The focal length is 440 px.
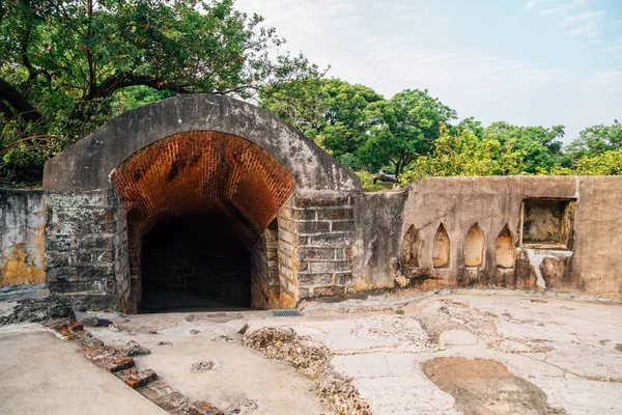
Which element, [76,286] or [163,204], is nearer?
[76,286]

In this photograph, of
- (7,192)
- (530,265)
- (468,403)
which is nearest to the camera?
(468,403)

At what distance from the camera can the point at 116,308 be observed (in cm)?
509

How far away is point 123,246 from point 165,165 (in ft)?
3.84

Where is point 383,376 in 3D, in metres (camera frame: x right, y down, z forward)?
(0.54, 1.27, 3.28)

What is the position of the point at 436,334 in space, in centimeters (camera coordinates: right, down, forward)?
(121, 122, 419)

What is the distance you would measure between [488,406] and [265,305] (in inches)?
191

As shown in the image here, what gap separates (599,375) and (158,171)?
5.05 meters

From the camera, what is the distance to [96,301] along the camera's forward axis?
4.98m

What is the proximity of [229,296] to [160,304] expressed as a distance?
155 cm

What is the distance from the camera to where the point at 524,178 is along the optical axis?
5.61 meters

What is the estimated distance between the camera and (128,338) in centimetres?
436

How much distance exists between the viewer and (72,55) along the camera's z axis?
7.23 meters

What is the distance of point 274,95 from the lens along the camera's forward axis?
33.9 feet

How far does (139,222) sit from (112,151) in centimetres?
204

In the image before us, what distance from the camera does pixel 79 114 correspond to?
820cm

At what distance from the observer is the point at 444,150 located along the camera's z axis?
1465cm

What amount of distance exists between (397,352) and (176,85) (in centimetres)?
737

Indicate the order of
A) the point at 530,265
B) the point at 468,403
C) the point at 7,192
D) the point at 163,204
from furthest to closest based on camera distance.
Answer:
the point at 163,204, the point at 530,265, the point at 7,192, the point at 468,403

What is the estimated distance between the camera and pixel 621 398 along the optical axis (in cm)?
302

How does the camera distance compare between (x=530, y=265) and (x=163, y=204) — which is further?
(x=163, y=204)

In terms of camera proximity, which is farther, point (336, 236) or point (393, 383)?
point (336, 236)

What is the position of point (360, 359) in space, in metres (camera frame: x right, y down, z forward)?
(0.40, 1.25, 3.58)
